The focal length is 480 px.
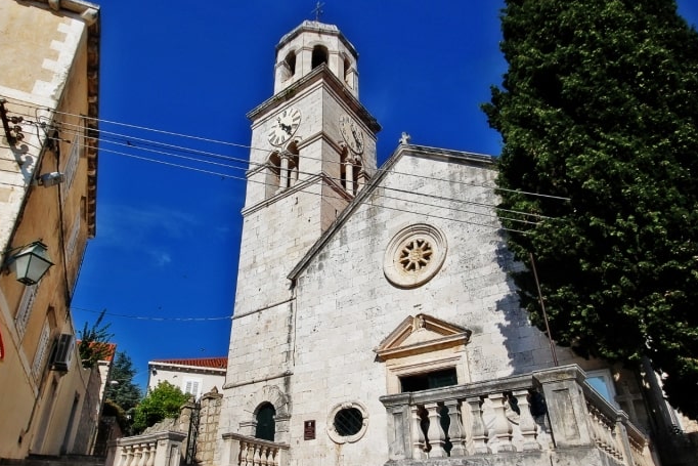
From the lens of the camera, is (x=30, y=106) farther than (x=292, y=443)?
No

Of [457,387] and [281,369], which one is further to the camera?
[281,369]

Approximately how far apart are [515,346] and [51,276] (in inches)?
421

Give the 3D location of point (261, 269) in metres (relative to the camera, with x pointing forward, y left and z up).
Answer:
(15.49, 2.93, -1.25)

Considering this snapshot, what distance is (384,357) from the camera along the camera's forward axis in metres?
11.1

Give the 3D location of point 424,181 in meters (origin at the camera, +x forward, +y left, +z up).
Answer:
(13.06, -1.96, 1.32)

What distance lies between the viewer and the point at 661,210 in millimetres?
7856

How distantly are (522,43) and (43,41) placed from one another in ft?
31.9

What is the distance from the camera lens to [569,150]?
29.3ft

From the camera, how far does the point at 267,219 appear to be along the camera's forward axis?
16.7 metres

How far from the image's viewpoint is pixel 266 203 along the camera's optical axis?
1711cm

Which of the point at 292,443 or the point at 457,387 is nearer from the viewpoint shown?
the point at 457,387

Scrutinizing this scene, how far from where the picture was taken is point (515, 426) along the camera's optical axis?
5647 mm

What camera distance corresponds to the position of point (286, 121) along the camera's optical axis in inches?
768

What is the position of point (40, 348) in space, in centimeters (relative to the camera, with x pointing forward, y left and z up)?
(1088, 756, -283)

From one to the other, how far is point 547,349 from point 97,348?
20899mm

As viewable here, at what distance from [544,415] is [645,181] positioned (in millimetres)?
4209

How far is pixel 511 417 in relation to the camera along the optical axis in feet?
19.4

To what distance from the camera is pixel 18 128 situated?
24.1 ft

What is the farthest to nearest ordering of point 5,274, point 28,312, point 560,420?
1. point 28,312
2. point 5,274
3. point 560,420

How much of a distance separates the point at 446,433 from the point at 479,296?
4.36m

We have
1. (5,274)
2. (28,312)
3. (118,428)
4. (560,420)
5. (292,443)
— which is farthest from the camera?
(118,428)

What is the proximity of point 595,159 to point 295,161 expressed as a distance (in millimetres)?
11847
